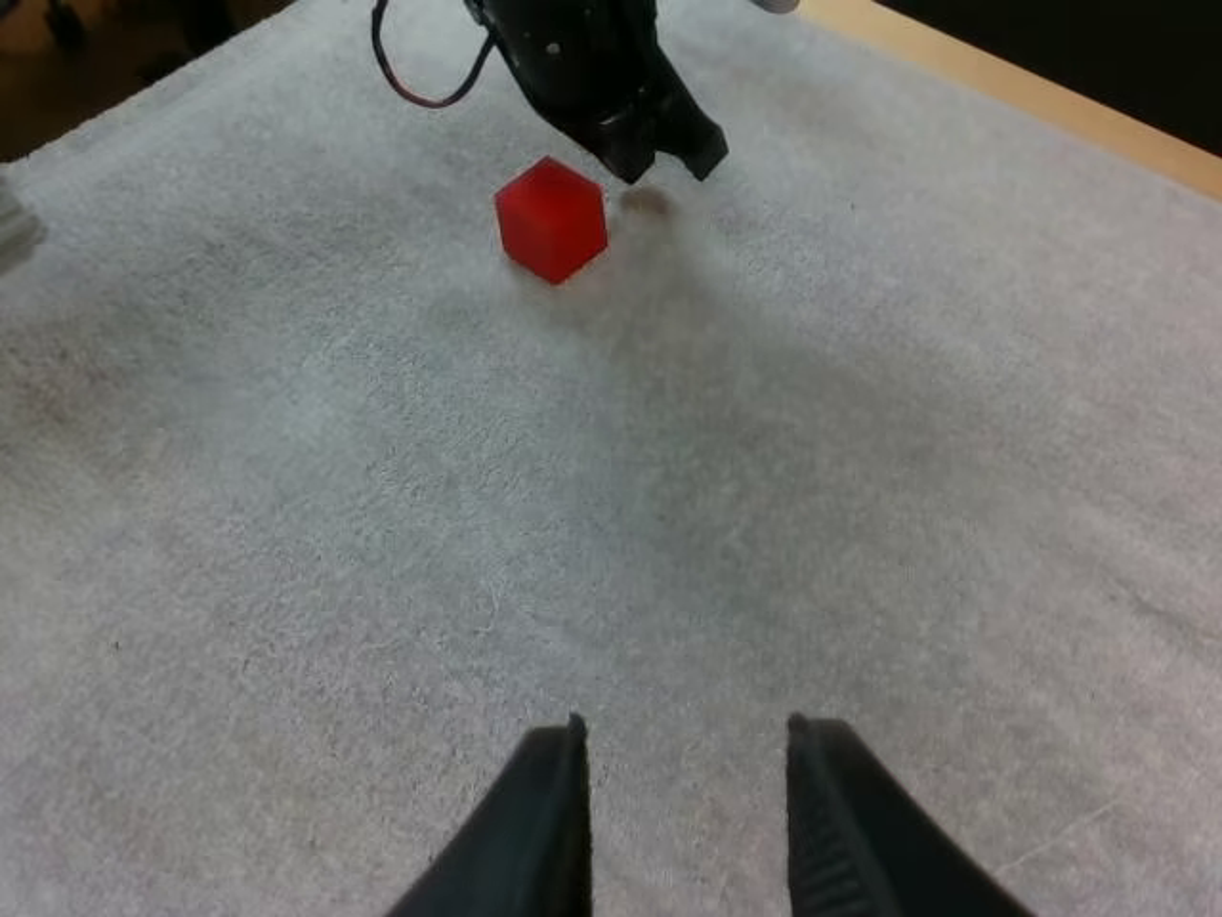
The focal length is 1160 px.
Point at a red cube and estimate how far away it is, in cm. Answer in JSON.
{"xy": [548, 211], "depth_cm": 56.6}
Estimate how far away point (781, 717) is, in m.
0.445
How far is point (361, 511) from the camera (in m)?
0.518
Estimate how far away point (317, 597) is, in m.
0.493
